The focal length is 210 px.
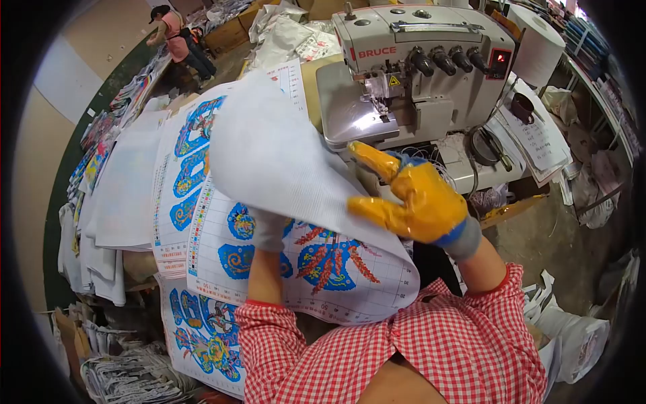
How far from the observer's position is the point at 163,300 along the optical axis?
0.655 m

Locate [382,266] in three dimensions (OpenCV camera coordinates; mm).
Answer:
(98, 125, 372)

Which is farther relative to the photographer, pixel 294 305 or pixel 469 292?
pixel 294 305

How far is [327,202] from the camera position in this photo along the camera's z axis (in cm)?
27.1

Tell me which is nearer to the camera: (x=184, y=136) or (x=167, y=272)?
(x=167, y=272)

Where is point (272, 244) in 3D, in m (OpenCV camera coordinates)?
(-0.088, 0.067, 0.307)

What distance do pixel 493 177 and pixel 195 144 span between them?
756 millimetres

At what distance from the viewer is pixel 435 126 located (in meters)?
0.343

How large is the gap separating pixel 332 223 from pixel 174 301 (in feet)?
2.961

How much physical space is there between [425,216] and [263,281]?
26.1cm

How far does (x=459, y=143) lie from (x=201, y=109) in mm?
760

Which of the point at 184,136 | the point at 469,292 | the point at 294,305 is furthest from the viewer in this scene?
the point at 184,136

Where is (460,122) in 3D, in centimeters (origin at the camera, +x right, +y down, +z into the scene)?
(26.4, -15.9, 34.2)

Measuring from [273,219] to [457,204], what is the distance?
0.805ft

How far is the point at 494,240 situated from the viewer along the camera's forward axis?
90.5 cm

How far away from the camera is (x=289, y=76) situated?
551 mm

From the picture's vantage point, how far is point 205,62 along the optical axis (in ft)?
6.345

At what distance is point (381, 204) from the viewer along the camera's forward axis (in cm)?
19.3

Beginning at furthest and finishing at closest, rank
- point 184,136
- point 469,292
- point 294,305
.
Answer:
point 184,136, point 294,305, point 469,292

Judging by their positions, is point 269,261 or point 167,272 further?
point 167,272

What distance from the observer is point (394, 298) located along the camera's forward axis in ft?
1.160

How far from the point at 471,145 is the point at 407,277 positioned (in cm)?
28.7

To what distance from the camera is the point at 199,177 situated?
46.5 centimetres
